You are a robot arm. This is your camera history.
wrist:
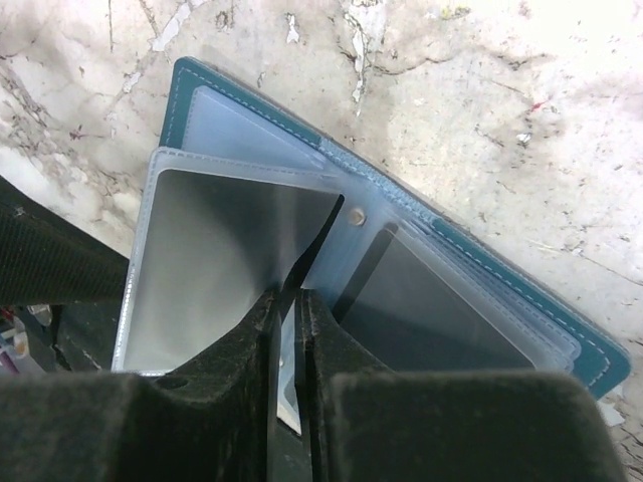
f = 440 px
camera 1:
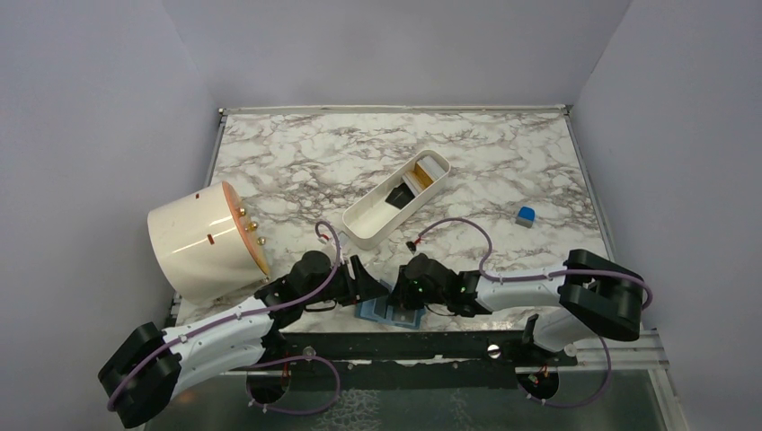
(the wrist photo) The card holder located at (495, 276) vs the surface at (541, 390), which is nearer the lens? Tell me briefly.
Pretty sure it's the surface at (541, 390).

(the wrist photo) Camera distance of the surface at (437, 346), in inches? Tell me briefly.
The camera is 4.7 in from the surface at (437, 346).

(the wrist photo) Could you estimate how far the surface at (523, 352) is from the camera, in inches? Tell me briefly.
Depth: 4.1 in.

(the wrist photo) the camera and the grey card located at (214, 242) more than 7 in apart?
No

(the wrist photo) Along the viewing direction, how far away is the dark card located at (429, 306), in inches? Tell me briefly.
Its depth is about 4.7 in.

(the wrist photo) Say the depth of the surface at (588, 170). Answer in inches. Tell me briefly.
I'd estimate 4.0 in.

